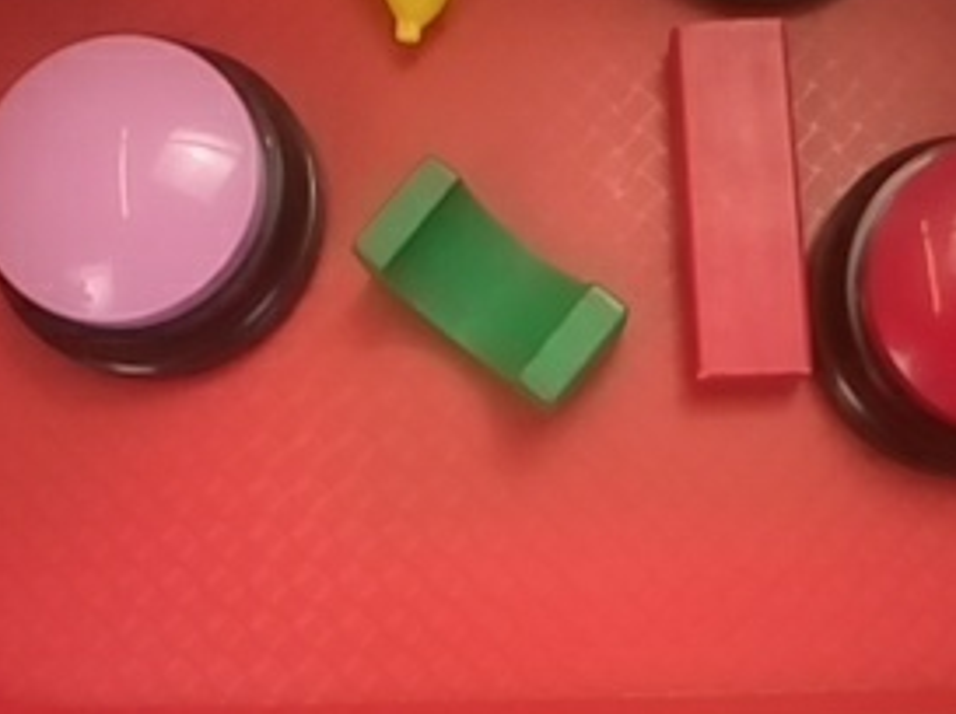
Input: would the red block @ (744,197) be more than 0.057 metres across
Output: Nope
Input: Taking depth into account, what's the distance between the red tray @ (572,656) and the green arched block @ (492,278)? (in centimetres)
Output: Approx. 9.6 centimetres
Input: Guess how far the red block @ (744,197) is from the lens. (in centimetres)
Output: Approx. 28.4 centimetres
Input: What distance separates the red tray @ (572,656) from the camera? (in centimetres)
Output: Approx. 29.2 centimetres
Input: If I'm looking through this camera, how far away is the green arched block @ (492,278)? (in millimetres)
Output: Approx. 282 millimetres
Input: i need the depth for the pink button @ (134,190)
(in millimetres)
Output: Approx. 265 millimetres
